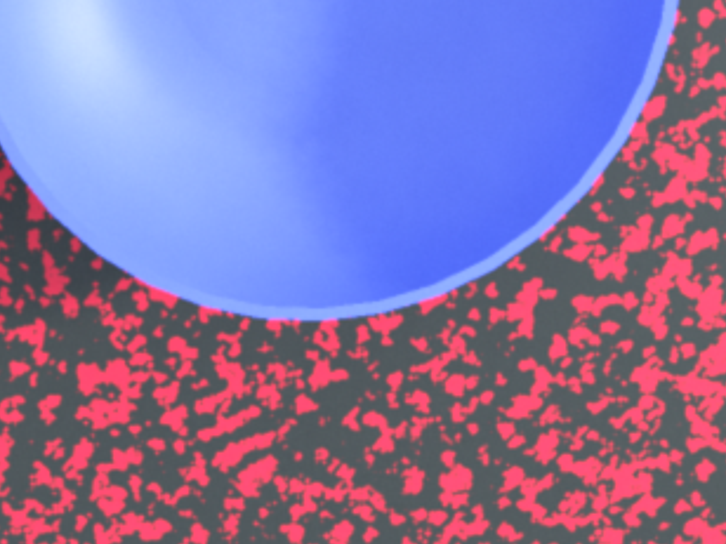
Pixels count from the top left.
Report the depth value at the spot at pixel <36, 330>. A rough figure will do.
Answer:
36 cm
So how far away from us is the spot at pixel <597, 55> in this picture? A rough figure will do.
Answer:
34 cm
I want to know how far the spot at pixel <149, 410> is from the camera. A rough figure will do.
Answer:
37 cm
How far off is the spot at pixel <149, 410> from the spot at pixel <439, 361>? A rough figure will do.
Answer:
8 cm
What is the distance between the camera and the spot at pixel <439, 361>? A rough figure will do.
Answer:
38 cm
How distant is the spot at pixel <597, 55> from the spot at pixel <36, 330>? A rough figure will do.
Answer:
16 cm
